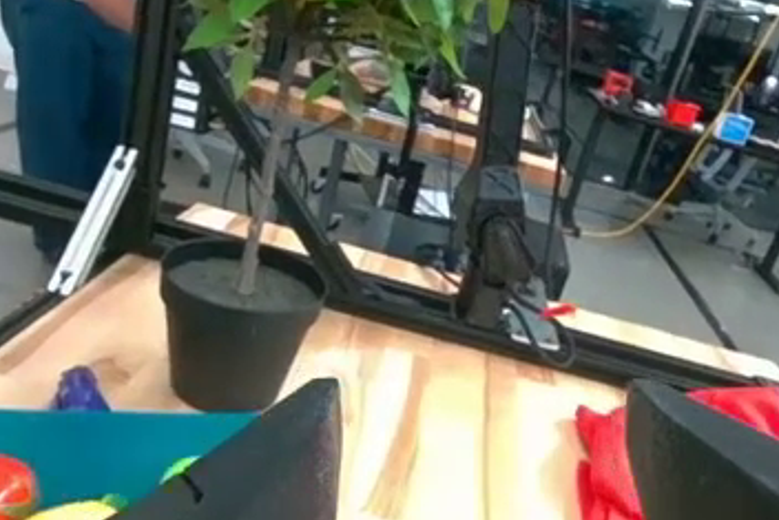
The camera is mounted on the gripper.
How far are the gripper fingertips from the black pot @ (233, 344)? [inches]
16.0
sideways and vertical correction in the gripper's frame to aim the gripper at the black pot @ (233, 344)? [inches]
left 5.7, then down 6.0
